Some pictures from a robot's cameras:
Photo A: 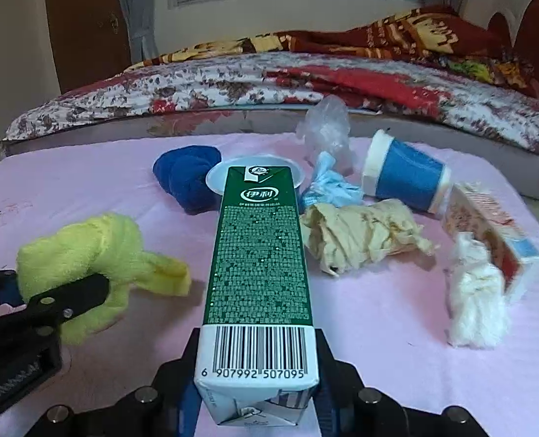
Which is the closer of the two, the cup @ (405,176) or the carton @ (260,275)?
carton
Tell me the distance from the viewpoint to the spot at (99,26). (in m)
1.676
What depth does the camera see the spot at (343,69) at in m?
0.638
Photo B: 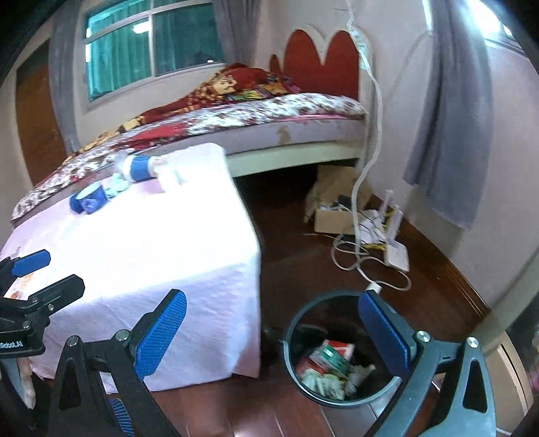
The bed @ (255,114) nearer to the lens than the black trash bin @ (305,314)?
no
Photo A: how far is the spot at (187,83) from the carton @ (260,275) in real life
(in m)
0.538
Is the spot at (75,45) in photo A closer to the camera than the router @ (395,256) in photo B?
no
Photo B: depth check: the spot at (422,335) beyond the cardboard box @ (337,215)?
no
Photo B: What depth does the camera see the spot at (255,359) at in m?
0.402
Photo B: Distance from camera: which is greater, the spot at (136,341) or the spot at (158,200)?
spot at (158,200)
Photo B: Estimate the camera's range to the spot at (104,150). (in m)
0.548
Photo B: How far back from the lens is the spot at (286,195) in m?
1.191
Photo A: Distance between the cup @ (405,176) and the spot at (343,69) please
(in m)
0.486
